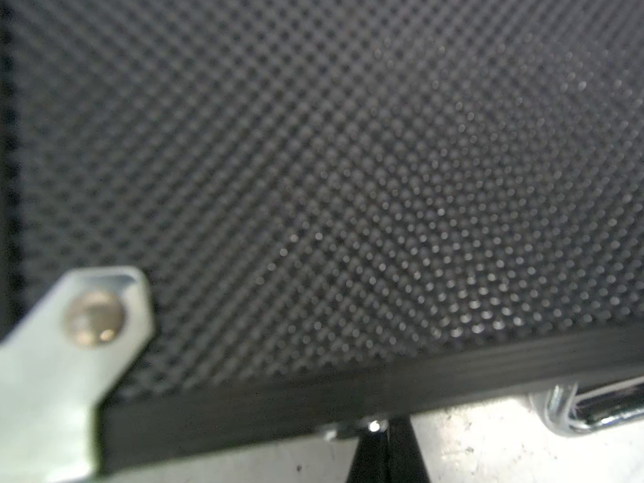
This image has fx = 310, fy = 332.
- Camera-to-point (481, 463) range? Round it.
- 9 centimeters from the camera.
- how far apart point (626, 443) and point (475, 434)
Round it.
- I get 5 centimeters.
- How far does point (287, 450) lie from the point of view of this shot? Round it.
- About 9 centimeters.
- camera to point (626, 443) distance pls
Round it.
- Around 9 centimeters.
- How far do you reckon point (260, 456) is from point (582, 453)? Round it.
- The distance is about 10 centimeters.
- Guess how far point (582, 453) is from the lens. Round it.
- It's about 9 centimeters away.
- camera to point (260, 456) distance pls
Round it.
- Close to 9 centimeters.
